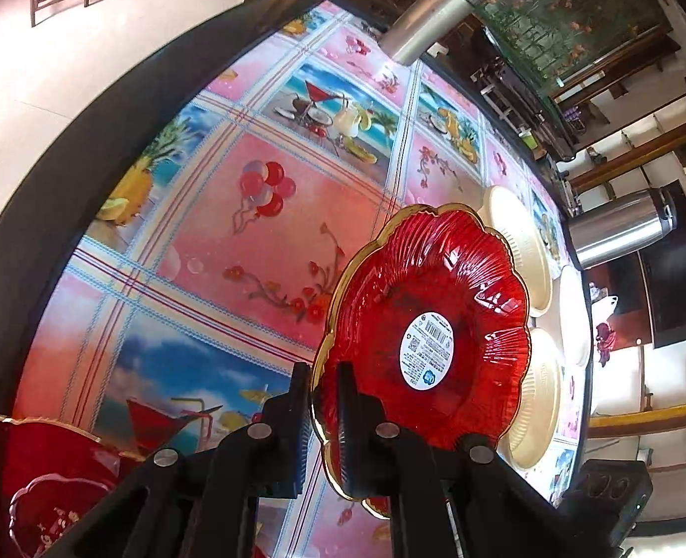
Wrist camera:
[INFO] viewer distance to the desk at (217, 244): 17.4 cm
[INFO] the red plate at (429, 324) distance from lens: 16.4 cm
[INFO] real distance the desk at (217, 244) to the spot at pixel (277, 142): 9.8 cm
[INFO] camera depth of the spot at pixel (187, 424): 13.6 cm
